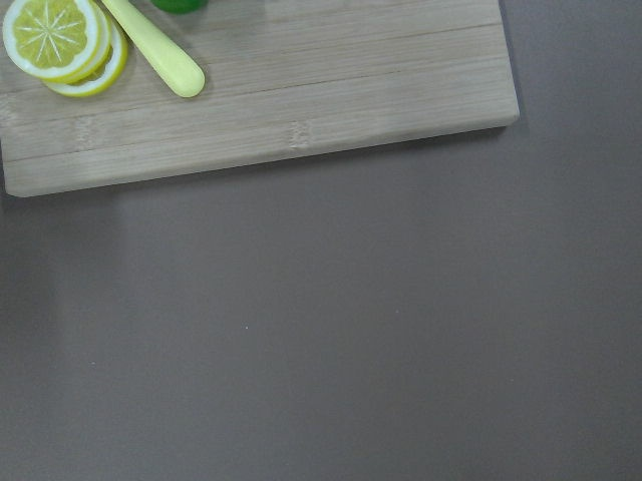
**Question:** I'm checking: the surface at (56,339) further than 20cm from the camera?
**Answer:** Yes

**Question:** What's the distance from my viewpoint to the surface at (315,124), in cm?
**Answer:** 29.5

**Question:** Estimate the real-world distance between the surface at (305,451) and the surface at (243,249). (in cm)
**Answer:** 13.6

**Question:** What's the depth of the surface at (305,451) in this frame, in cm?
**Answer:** 29.8

